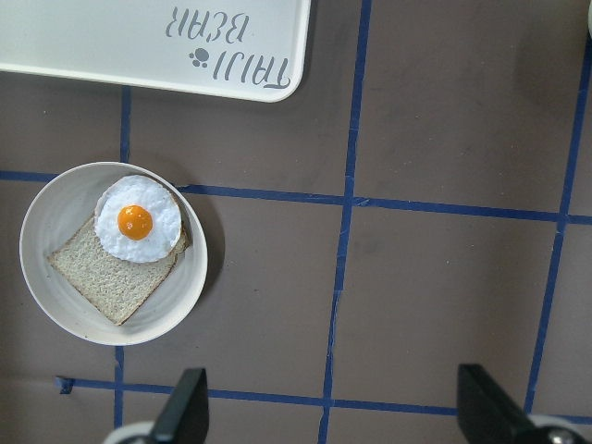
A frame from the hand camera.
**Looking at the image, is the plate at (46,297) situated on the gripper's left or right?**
Left.

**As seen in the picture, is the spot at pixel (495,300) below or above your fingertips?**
Above.

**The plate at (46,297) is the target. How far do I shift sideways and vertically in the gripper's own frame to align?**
Left 28.9 cm; down 5.9 cm.

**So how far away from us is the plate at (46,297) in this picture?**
47.1 cm.

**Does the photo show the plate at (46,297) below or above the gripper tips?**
Above.

